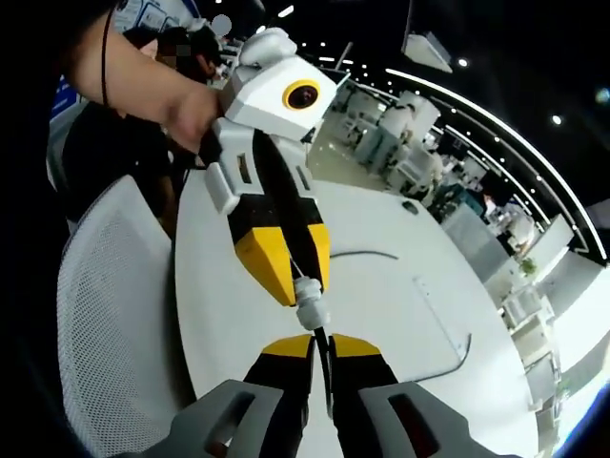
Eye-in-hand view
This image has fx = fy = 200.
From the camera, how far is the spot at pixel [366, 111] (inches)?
Approx. 160.2 in

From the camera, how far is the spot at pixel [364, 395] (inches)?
Approx. 1.9 in

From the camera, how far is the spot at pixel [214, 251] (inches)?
Approx. 13.0 in

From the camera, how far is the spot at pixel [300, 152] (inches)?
Approx. 6.6 in

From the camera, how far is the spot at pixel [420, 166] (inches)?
Approx. 100.8 in

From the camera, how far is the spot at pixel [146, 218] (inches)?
Approx. 8.9 in

